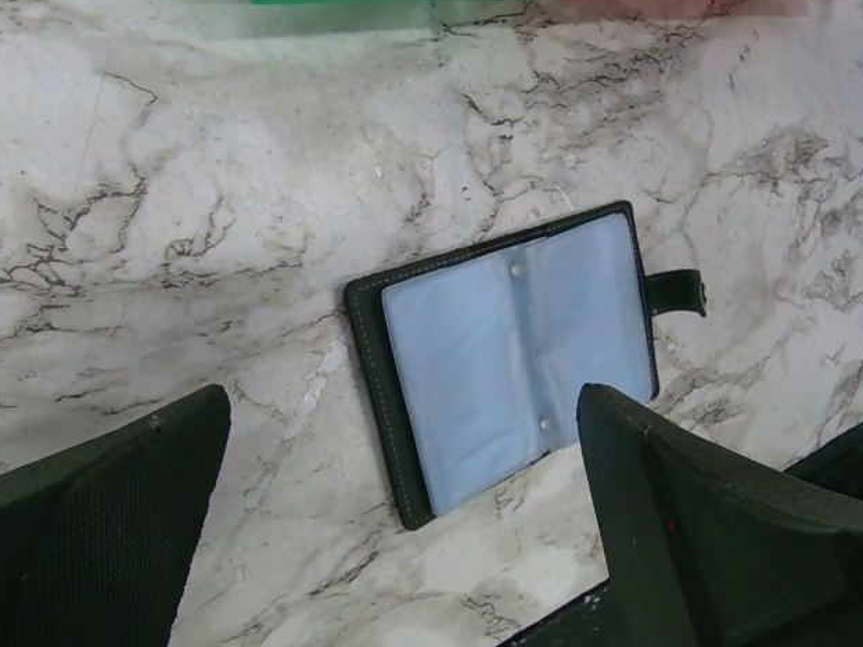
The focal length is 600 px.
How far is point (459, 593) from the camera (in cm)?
26.5
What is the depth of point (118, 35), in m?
0.179
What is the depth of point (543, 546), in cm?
28.9
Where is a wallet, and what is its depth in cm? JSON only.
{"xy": [502, 322], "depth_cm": 25.2}
